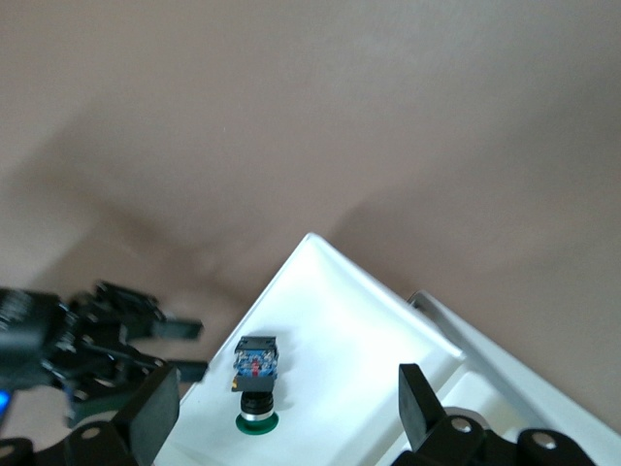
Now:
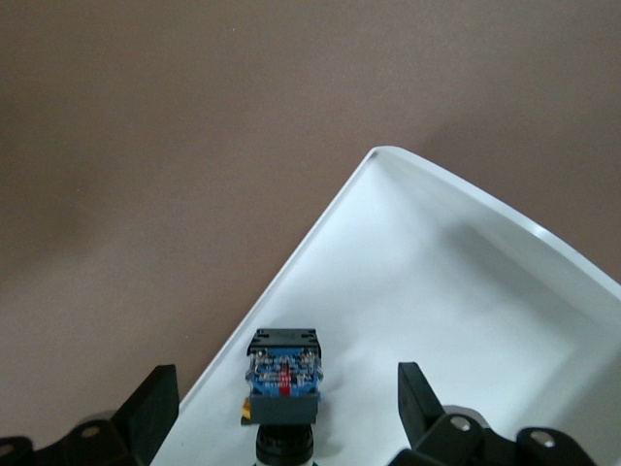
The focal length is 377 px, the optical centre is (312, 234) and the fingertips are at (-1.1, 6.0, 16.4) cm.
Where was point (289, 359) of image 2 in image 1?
[257, 356]
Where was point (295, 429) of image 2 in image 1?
[262, 394]
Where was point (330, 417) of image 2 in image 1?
[284, 387]
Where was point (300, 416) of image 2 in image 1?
[264, 387]
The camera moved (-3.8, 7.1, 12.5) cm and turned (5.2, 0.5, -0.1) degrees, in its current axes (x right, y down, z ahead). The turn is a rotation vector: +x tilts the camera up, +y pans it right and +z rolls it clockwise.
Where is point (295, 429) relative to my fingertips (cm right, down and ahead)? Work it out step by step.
Match in image 1: (262, 394)
Lens distortion: small
With the camera's turn undone = (262, 394) rotated by (-5.2, -0.5, 0.1) degrees = (256, 436)
Disparity in x = 256 - 295 = -39 px
Pixels from centre = 256 - 312 = -56 px
Depth = (focal length × move right - pixels from centre × move ahead) / disparity = (377 × (-3.8) - (-56) × 12.5) / (-39) = (-1432.6 - (-700)) / (-39) = -732.6 / (-39) = 18.8 cm
Right of the camera = (x - centre x) × depth / focal length = (295 - 312) × 18.8 / 377 = -0.8 cm
Down from the camera = (y - centre y) × depth / focal length = (429 - 234) × 18.8 / 377 = 9.7 cm
From the fingertips = (right, down, depth) - fingertips = (-0.8, 9.7, 18.8) - (-1.1, 6.0, 16.4) = (0.3, 3.7, 2.4) cm
Would closing now pinch that exact spot? no
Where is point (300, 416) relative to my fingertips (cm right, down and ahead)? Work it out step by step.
Match in image 1: (264, 387)
Lens distortion: small
With the camera's turn undone = (264, 387) rotated by (-5.2, -0.5, 0.1) degrees = (258, 429)
Disparity in x = 258 - 300 = -42 px
Pixels from centre = 258 - 312 = -54 px
Depth = (focal length × move right - pixels from centre × move ahead) / disparity = (377 × (-3.8) - (-54) × 12.5) / (-42) = (-1432.6 - (-675)) / (-42) = -757.6 / (-42) = 18.0 cm
Right of the camera = (x - centre x) × depth / focal length = (300 - 312) × 18.0 / 377 = -0.6 cm
Down from the camera = (y - centre y) × depth / focal length = (416 - 234) × 18.0 / 377 = 8.7 cm
From the fingertips = (right, down, depth) - fingertips = (-0.6, 8.7, 18.0) - (-1.1, 6.0, 16.4) = (0.5, 2.7, 1.6) cm
Would closing now pinch that exact spot? no
